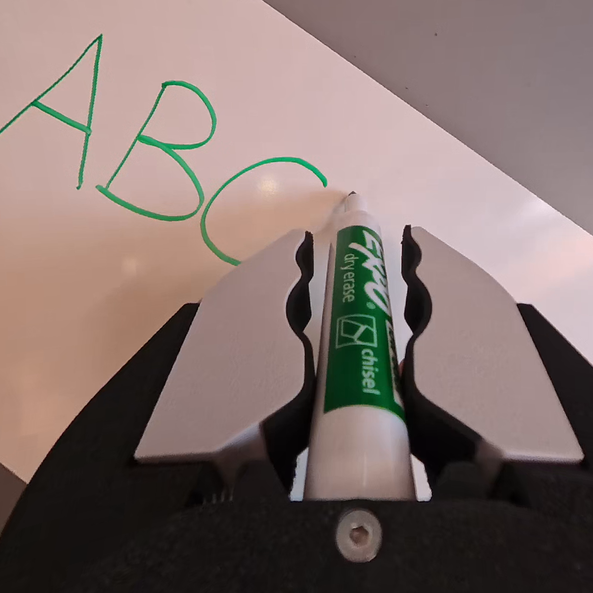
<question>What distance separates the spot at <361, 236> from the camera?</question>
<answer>11.2 centimetres.</answer>
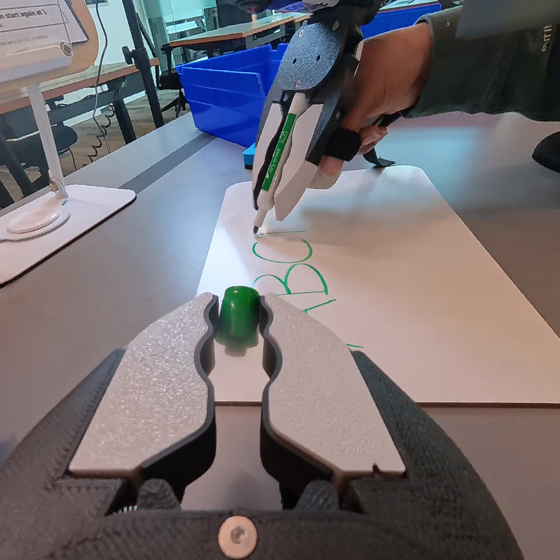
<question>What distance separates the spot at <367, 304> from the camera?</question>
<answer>23.8 centimetres.</answer>
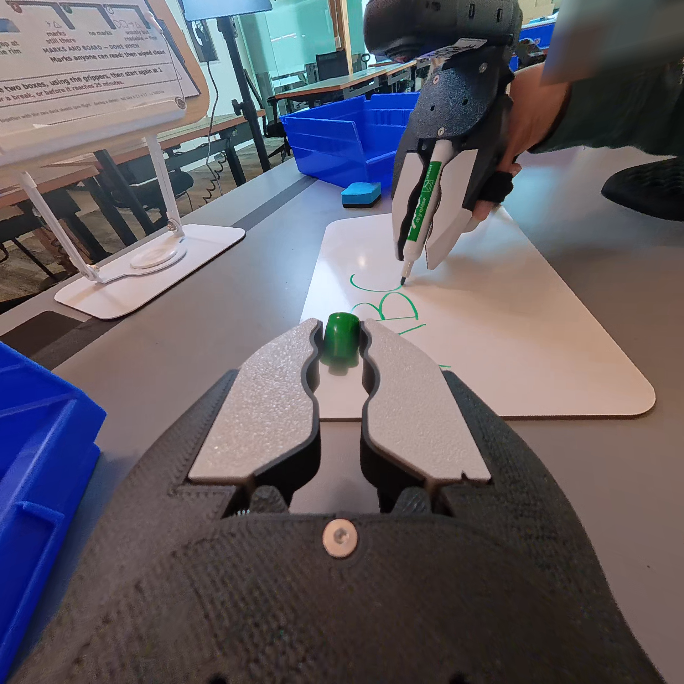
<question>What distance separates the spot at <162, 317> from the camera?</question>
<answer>30.7 centimetres.</answer>
